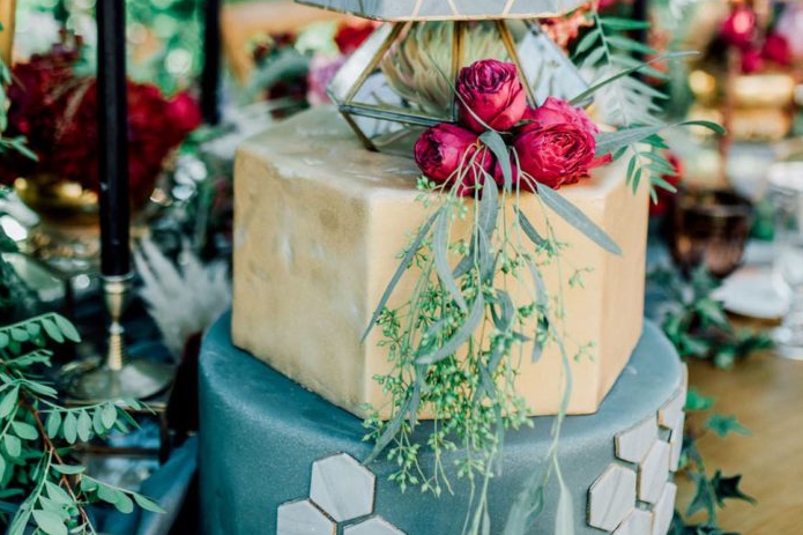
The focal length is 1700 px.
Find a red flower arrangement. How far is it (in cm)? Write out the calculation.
Location: (75, 123)
Edges: (10, 111), (184, 136)
Size in pixels = sqrt((184 - 10)^2 + (136 - 111)^2) = 176 px
True size ≈ 12.9 cm
Distance from the camera = focal length * true size / size in pixels = 1700 * 12.9 / 176 = 124.6 cm
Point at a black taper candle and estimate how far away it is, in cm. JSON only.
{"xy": [111, 121], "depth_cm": 112.4}
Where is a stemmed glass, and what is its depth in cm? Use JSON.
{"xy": [801, 247], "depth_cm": 141.3}
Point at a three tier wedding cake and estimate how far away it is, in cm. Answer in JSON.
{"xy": [455, 251], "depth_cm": 96.2}
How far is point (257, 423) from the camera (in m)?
1.020
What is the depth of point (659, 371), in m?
1.092
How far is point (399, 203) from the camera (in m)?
0.984
